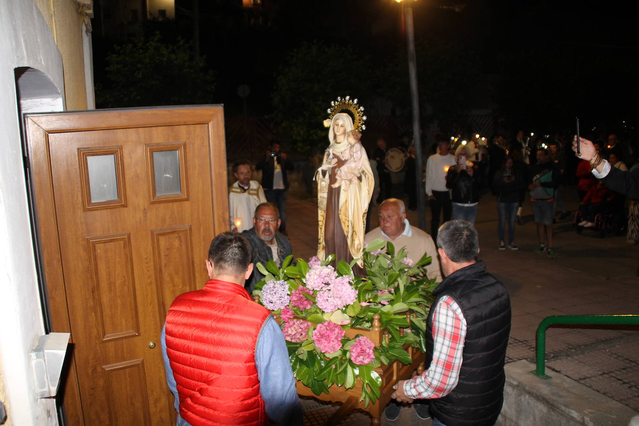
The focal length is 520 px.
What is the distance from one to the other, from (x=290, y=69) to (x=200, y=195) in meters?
13.6

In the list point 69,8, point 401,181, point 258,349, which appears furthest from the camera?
point 401,181

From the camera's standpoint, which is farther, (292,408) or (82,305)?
(82,305)

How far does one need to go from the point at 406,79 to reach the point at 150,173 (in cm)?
1438

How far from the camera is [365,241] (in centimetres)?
484

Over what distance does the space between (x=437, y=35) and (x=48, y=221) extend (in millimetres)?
20185

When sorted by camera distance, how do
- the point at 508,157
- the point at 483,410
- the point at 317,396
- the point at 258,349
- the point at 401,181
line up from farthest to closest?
1. the point at 401,181
2. the point at 508,157
3. the point at 317,396
4. the point at 483,410
5. the point at 258,349

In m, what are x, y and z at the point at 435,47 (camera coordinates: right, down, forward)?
(3.81, -5.47, 17.06)

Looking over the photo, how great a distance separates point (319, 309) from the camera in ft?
11.8

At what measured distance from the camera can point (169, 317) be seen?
254 centimetres

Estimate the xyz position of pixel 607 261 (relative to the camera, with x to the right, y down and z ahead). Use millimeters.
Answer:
(4620, 781, 8305)

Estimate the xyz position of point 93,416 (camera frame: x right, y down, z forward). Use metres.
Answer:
(-1.48, 1.34, 3.39)

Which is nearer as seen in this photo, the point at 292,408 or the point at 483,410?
the point at 292,408

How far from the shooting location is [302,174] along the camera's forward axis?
1691 cm

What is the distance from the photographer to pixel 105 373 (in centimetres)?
339

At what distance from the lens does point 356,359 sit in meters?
3.26

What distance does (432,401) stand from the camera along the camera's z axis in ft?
9.84

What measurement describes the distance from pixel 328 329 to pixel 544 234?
761 centimetres

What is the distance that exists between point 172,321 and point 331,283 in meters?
1.30

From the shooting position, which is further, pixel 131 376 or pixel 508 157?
pixel 508 157

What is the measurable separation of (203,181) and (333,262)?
144 cm

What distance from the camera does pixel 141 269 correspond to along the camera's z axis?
340cm

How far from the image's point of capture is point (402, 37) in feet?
79.3
